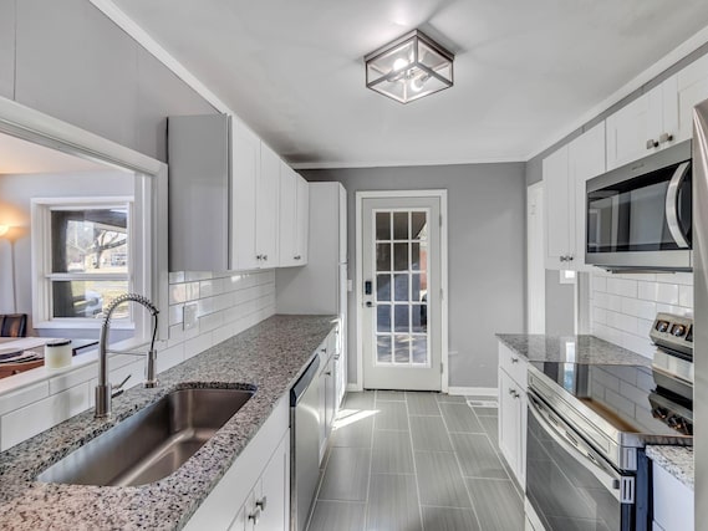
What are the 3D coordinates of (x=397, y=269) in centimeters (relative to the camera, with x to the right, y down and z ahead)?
(45, 4, 384)

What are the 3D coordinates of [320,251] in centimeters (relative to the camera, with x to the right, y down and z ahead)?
(-30, -13, 339)

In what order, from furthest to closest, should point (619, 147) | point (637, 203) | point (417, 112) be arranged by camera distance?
point (417, 112)
point (619, 147)
point (637, 203)

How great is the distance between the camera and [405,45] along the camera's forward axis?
1.68 m

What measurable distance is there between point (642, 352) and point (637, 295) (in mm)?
311

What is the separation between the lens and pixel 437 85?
204cm

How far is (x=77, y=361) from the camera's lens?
131 centimetres

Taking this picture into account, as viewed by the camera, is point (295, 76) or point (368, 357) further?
point (368, 357)

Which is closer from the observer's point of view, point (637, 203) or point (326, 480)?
point (637, 203)

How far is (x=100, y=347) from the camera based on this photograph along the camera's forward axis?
4.00 ft

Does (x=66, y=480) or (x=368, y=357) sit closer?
(x=66, y=480)

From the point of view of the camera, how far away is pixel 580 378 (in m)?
1.61

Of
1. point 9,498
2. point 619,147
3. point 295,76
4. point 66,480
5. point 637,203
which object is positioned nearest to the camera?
point 9,498

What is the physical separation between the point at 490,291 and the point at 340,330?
5.18 ft

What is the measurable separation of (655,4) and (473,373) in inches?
123

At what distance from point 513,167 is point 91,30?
3.45 metres

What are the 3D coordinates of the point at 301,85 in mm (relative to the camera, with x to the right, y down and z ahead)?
(-298, -1034, 2134)

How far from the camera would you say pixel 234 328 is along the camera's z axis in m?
2.51

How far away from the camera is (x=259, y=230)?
2.13 m

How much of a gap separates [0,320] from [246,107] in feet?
5.76

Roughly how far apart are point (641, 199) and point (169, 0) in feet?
6.20

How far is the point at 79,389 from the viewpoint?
127 centimetres

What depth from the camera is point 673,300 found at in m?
1.80
